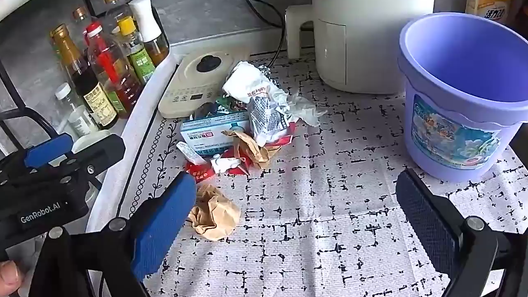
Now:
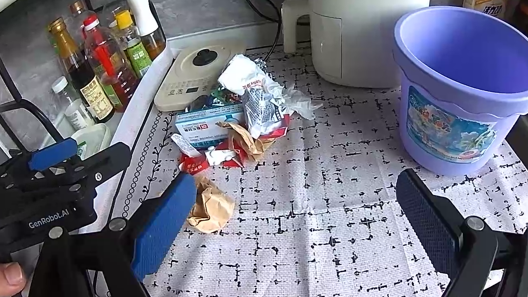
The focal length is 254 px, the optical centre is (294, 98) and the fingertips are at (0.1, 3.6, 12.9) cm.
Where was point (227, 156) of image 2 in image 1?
[233, 163]
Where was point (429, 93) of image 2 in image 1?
[434, 102]
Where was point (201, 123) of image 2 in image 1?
[206, 131]
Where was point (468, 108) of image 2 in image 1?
[472, 117]
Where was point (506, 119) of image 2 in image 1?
[510, 127]
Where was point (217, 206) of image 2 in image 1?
[223, 214]
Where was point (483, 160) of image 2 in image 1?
[487, 166]
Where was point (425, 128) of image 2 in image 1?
[430, 136]
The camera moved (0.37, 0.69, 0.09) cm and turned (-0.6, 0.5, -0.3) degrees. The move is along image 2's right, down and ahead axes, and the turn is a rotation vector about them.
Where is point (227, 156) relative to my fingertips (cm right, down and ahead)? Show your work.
Match in image 1: (233, 163)
Lens distortion: small
Corrected for the turn = (233, 163) rotated by (0.6, -0.5, 0.3) degrees = (230, 160)
Shift in y = 160 − 156 = 4 px, too small to triangulate
Depth ≈ 34.2 cm
Right of the camera ≈ -9.4 cm
Down from the camera ≈ 8.0 cm
From the fingertips = (right, down, depth) − fingertips = (-9.4, 8.0, 34.2) − (0.1, 3.6, 12.9) = (-9.5, 4.4, 21.3) cm
Between the fingers? no
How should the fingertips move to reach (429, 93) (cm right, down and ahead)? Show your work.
Match in image 1: (434, 102)
Lens distortion: too large to triangulate
Depth ≈ 20.7 cm
Right of the camera ≈ 12.2 cm
Down from the camera ≈ -0.5 cm
From the fingertips = (right, down, depth) − fingertips = (12.2, -0.5, 20.7) − (0.1, 3.6, 12.9) = (12.1, -4.1, 7.8) cm
Between the fingers? no
